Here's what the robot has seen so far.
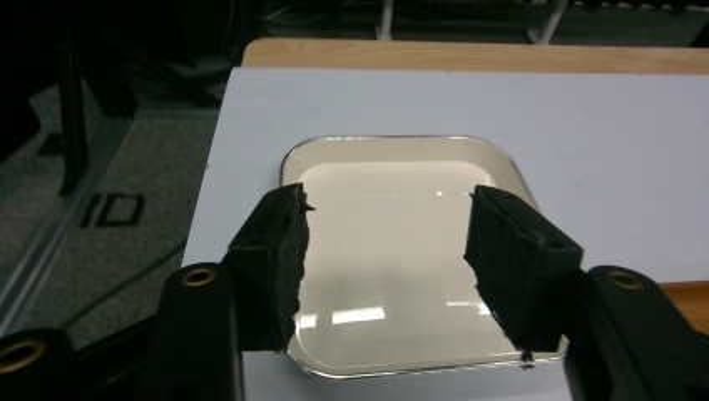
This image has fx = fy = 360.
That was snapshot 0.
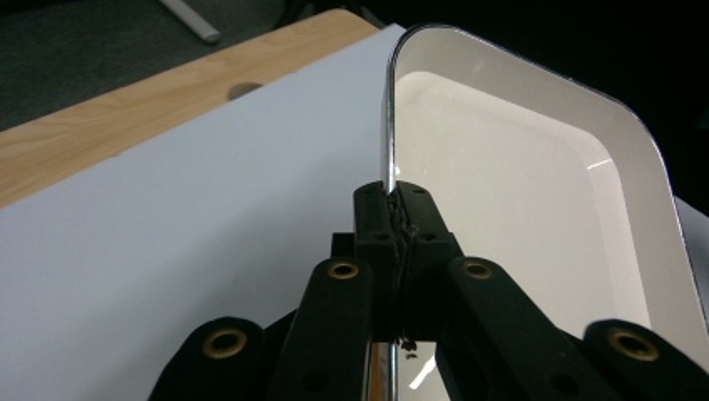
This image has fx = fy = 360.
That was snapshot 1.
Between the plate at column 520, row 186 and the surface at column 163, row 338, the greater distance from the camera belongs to the surface at column 163, row 338.
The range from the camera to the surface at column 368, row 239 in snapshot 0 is 213 mm.
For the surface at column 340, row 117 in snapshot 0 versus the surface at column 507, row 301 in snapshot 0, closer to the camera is the surface at column 507, row 301 in snapshot 0.
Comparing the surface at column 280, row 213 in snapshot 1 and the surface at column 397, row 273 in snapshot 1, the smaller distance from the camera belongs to the surface at column 397, row 273 in snapshot 1.
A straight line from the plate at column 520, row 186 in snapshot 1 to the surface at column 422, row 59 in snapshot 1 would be 76 mm long.
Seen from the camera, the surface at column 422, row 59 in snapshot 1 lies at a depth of 168 mm.
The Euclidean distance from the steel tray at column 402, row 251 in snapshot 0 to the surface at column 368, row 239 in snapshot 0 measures 20 mm.
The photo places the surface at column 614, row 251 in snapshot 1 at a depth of 183 mm.
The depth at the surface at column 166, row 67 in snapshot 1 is 1235 mm.
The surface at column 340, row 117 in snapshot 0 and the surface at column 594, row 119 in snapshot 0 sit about 216 mm from each other.
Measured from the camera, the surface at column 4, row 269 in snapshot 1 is 230 mm away.
